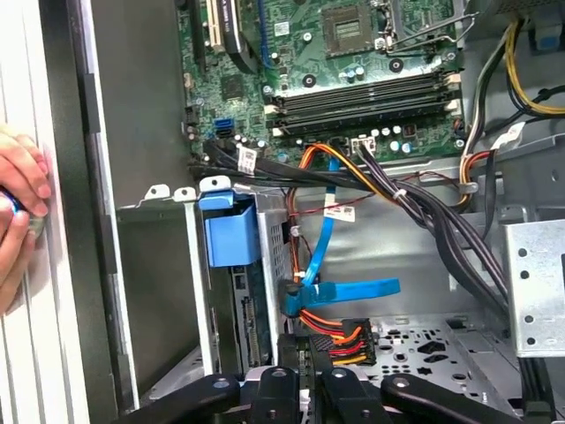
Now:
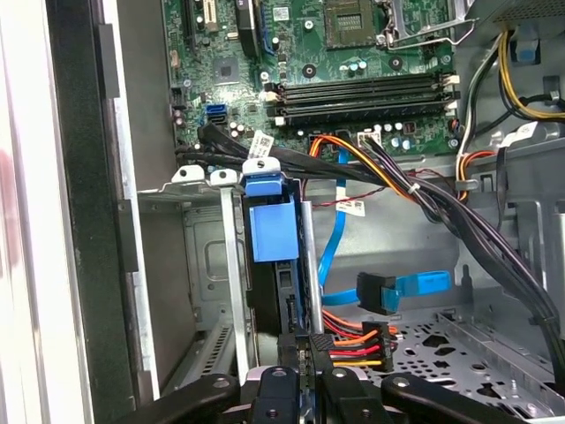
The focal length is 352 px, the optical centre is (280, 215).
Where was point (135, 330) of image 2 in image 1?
[115, 320]
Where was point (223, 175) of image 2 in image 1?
[185, 192]
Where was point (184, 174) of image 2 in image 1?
[154, 192]
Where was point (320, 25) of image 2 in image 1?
[319, 35]
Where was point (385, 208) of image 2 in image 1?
[389, 212]
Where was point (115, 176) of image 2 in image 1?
[98, 196]
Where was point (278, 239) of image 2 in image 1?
[230, 247]
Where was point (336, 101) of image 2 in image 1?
[334, 108]
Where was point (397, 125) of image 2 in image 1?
[395, 129]
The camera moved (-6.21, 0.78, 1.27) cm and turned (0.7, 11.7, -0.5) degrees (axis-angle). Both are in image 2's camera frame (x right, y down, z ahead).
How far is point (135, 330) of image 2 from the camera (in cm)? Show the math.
In image 1: (115, 320)
Lens distortion: small
Corrected for the turn = (115, 320) rotated by (-0.7, -11.7, 0.5) degrees = (14, 337)
Shift in x = 14 - 135 = -121 px
Pixels from centre = 14 - 280 = -266 px
Depth = (focal length * move right - pixels from centre * move ahead) / shift = (352 * (-6.21) - (-266) * 1.27) / (-121) = (-2185.92 - (-337.82)) / (-121) = -1848.1 / (-121) = 15.3 cm
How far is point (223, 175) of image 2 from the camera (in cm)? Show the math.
In image 1: (185, 192)
Lens distortion: small
Corrected for the turn = (185, 192) rotated by (-0.7, -11.7, 0.5) degrees = (102, 193)
Shift in x = 102 - 223 = -121 px
Pixels from centre = 102 - 280 = -178 px
Depth = (focal length * move right - pixels from centre * move ahead) / shift = (352 * (-6.21) - (-178) * 1.27) / (-121) = (-2185.92 - (-226.06)) / (-121) = -1959.86 / (-121) = 16.2 cm
